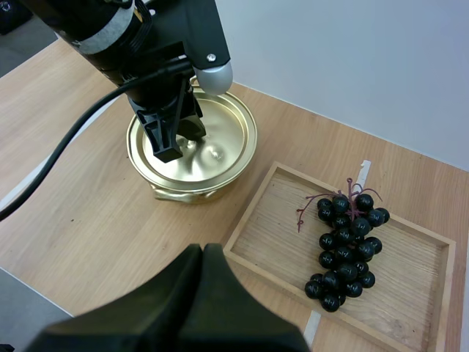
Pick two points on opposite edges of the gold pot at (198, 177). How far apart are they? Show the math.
Actual span ≈ 16.8 cm
Edges: (141, 174), (252, 117)
Apparent span = √((252 - 141)² + (174 - 117)²) = 125 px
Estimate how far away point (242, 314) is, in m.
0.060
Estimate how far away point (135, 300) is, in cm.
6.6
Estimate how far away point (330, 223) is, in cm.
37.6
